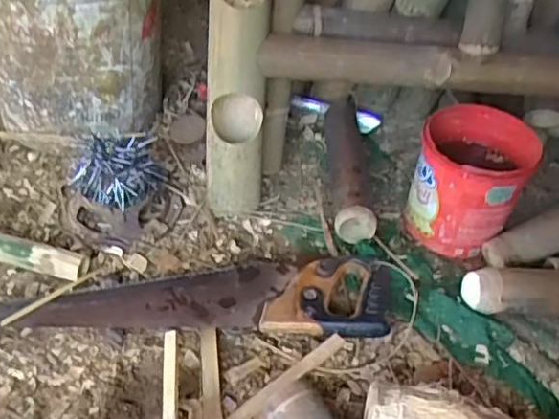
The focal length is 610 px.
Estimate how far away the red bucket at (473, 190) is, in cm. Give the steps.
Edges: (501, 110), (431, 250)
Physical span ≈ 21.4 cm
Span in the image = sqrt((501 - 431)^2 + (250 - 110)^2) = 157 px
Depth = focal length * physical span / span in the image = 610 * 21.4 / 157 = 83.1 cm
